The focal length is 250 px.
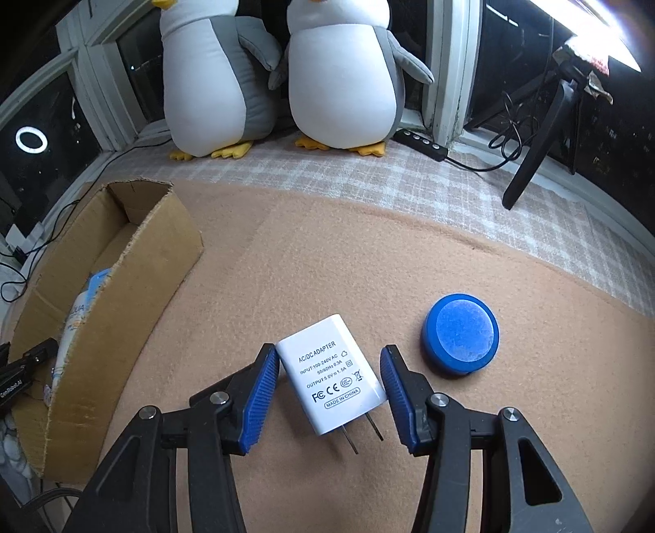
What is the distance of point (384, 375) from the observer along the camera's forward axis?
0.357 ft

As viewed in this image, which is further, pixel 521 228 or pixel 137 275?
pixel 521 228

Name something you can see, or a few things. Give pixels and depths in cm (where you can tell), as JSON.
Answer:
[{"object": "round blue lid", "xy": [461, 338], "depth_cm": 12.7}, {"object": "white power adapter", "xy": [332, 375], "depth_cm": 10.4}, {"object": "tan felt-covered counter", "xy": [328, 267], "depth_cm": 17.4}, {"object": "cardboard box", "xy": [102, 312]}]

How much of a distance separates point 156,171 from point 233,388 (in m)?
0.381

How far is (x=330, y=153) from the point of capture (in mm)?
256

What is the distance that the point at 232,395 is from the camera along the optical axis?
7.9cm

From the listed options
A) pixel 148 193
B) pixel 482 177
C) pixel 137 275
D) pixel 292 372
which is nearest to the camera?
pixel 292 372

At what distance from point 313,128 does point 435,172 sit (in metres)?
0.135

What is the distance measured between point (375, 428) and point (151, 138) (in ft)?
2.131

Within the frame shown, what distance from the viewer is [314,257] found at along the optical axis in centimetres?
17.9

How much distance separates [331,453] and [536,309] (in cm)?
17.2

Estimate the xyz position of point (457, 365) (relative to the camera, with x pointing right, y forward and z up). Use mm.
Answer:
(70, 120, -44)

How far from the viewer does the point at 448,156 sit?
0.242 meters

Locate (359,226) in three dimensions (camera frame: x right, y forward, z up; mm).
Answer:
(24, 191, 45)

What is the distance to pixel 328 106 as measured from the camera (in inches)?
7.79

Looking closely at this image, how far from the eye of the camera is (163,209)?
0.438 ft

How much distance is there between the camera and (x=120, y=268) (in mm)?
112

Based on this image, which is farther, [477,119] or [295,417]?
[477,119]
